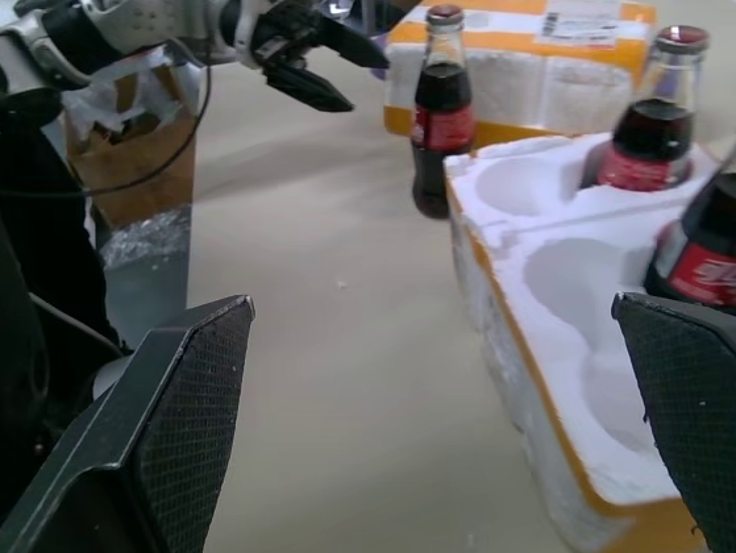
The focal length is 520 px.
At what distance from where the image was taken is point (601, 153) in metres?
0.364

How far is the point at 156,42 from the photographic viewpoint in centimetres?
42.5

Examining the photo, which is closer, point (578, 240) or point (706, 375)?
point (706, 375)

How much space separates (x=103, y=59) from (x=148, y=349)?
443mm

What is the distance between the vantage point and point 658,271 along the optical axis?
0.966 ft

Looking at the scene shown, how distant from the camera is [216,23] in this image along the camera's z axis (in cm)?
41.2

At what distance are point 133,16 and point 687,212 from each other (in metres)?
0.413

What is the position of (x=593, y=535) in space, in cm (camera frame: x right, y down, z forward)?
(10.4, 12.0, 23.9)

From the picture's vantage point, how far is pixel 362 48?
0.471 metres

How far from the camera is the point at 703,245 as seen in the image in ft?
0.885

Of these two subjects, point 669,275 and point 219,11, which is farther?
point 219,11

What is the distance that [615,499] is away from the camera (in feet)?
0.691

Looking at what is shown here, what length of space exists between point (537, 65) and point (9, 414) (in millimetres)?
496

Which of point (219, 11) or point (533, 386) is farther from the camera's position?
point (219, 11)

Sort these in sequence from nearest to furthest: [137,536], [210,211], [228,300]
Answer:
[137,536], [228,300], [210,211]

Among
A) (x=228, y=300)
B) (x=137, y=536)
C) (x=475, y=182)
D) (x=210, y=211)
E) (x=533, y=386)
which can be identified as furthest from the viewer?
(x=210, y=211)

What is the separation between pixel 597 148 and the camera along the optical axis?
0.362m

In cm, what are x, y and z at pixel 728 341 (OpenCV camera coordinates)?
(5.1, 0.9, 7.3)

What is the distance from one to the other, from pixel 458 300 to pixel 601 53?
0.259 meters

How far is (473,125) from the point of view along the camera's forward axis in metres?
0.451

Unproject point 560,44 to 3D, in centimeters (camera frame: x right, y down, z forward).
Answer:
(17.6, -21.3, 47.8)

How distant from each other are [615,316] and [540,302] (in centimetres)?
19.1
